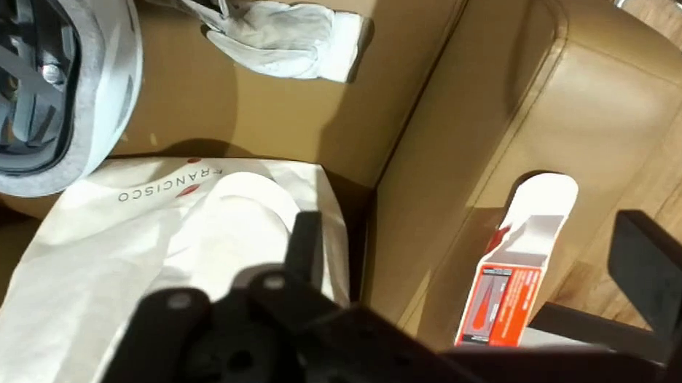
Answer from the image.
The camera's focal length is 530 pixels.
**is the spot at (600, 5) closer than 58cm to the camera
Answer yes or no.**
yes

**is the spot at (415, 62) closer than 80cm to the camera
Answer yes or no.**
yes

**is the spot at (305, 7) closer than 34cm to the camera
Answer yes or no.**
no

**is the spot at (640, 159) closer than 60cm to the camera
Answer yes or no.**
yes

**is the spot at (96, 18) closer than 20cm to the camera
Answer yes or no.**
no

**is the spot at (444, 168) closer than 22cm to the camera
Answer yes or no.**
no

